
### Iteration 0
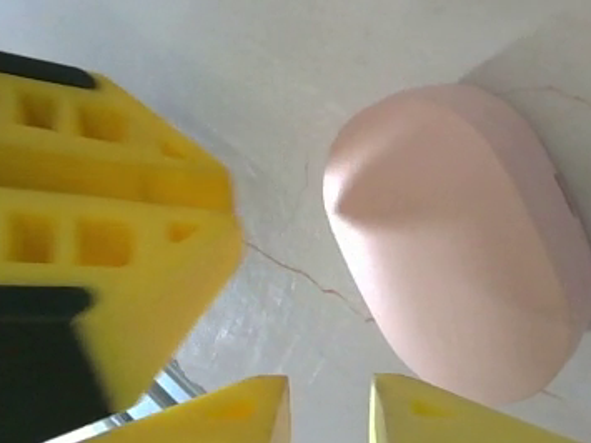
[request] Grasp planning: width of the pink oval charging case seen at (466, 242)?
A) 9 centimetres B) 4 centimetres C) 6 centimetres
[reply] B)

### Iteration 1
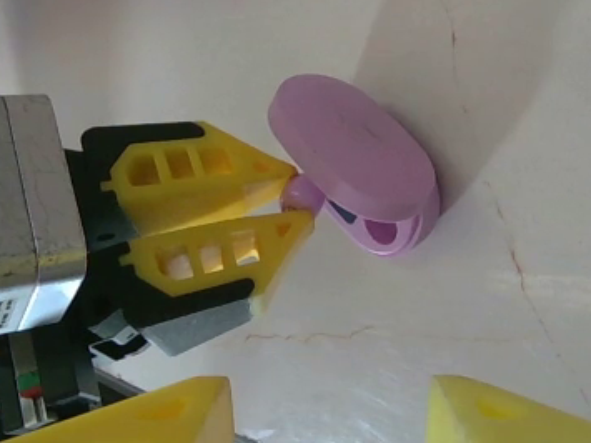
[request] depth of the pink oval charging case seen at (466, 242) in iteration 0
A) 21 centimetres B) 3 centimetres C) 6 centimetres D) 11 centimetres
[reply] D)
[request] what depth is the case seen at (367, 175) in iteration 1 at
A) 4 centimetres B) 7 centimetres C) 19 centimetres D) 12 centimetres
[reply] C)
